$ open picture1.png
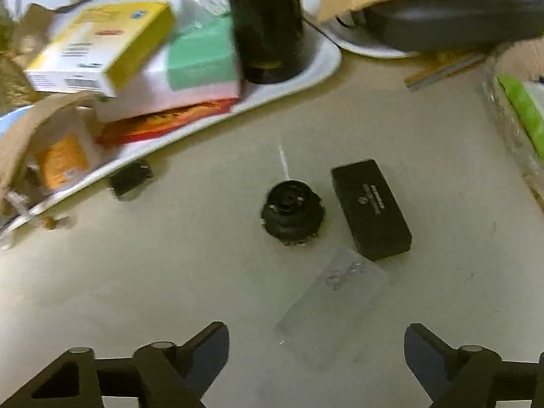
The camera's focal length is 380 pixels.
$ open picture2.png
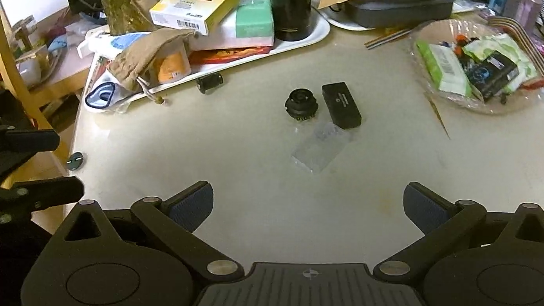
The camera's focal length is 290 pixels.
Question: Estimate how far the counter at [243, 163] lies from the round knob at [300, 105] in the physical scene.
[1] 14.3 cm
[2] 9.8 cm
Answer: 2

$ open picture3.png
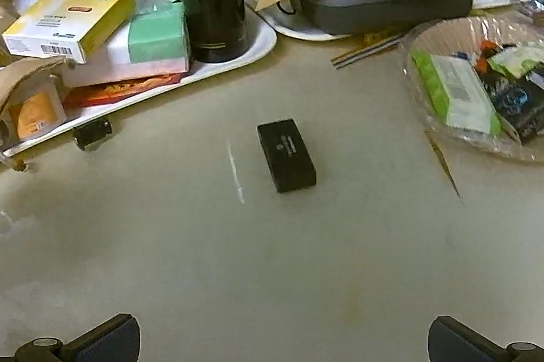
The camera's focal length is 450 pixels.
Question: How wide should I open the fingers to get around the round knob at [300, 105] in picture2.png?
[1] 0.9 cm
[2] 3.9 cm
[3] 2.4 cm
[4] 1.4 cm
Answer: 2

